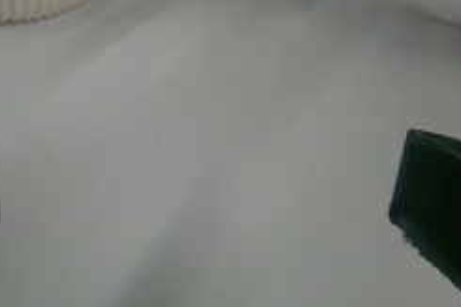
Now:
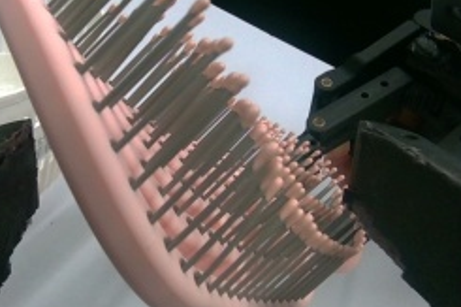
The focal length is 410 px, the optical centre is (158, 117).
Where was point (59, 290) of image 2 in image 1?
[111, 64]
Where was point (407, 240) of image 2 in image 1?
on the gripper
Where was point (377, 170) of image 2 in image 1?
on the gripper
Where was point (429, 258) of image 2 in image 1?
on the gripper
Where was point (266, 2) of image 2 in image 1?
out of view
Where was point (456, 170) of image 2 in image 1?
on the gripper
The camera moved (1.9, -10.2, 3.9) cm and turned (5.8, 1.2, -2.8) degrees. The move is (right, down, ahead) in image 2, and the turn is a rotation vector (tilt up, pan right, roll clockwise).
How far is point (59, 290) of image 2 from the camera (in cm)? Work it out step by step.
In image 1: (111, 64)
Lens distortion: small
Without the rotation = (111, 64) rotated by (-5.8, -1.2, 2.8) degrees = (104, 103)
Shift in y = 103 - 290 = -187 px
Pixels from centre = 103 - 117 = -14 px
Depth = (focal length * move down - pixels from centre * move ahead) / shift = (410 * (-10.2) - (-14) * 3.9) / (-187) = (-4182 - (-54.6)) / (-187) = -4127.4 / (-187) = 22.1 cm
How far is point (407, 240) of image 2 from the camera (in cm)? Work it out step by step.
In image 1: it moves with the camera, so can't triangulate
Estimated depth ~ 8.1 cm
